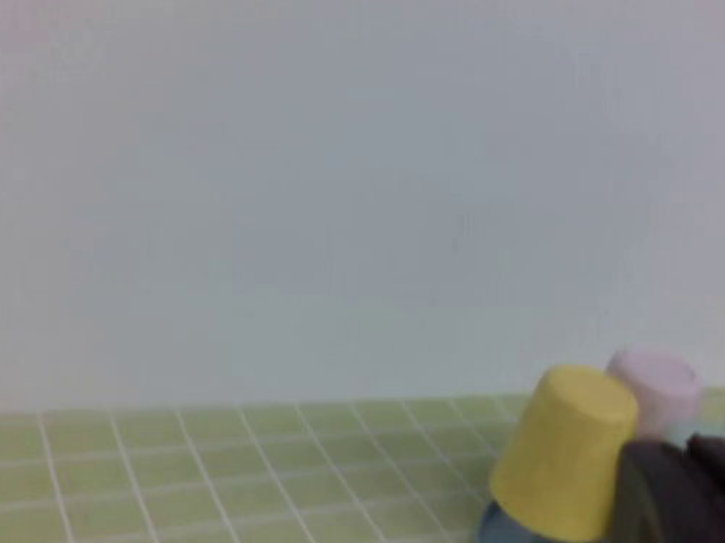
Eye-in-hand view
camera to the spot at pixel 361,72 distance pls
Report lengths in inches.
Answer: 22.0in
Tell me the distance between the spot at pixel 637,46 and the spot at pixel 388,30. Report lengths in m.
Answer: 0.198m
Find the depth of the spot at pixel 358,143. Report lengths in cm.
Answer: 58.4cm
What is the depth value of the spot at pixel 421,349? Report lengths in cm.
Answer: 68.5cm
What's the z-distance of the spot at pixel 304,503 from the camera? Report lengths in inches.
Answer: 21.9in
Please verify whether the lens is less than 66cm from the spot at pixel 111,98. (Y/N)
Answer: Y
